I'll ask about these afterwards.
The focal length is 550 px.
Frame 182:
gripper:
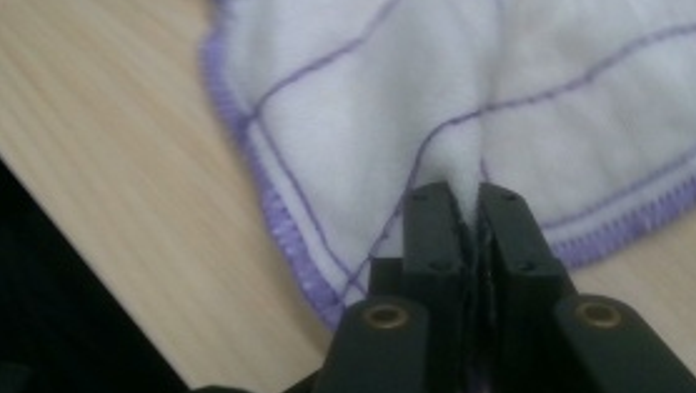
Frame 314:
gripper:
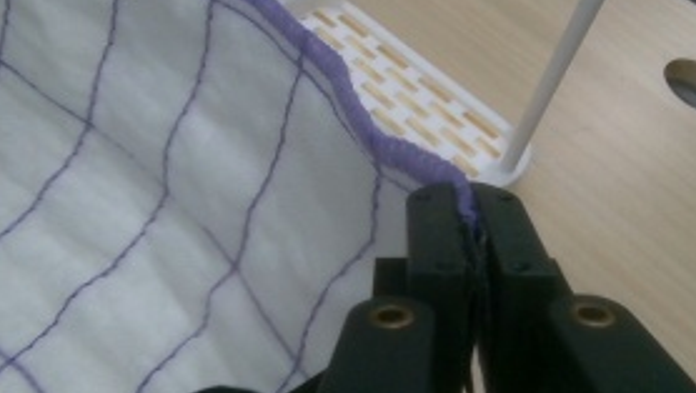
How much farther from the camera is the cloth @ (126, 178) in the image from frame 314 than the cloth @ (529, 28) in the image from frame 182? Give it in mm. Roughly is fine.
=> 108 mm
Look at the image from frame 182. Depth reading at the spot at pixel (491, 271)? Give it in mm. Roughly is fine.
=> 81 mm
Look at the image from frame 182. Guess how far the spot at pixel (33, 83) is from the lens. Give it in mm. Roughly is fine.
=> 150 mm
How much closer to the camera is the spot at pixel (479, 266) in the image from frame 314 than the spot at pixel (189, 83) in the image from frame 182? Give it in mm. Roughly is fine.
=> 61 mm
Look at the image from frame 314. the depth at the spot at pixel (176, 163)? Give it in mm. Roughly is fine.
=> 249 mm
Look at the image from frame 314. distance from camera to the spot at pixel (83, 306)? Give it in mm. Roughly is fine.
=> 223 mm
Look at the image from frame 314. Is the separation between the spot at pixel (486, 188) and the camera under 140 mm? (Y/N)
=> Y
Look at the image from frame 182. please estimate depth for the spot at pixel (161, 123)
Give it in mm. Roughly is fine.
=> 145 mm
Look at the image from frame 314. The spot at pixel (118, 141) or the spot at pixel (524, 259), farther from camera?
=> The spot at pixel (118, 141)
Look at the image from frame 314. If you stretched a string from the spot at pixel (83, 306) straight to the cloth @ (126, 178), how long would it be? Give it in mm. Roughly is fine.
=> 59 mm
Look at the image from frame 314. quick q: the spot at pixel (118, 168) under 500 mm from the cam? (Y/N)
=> Y
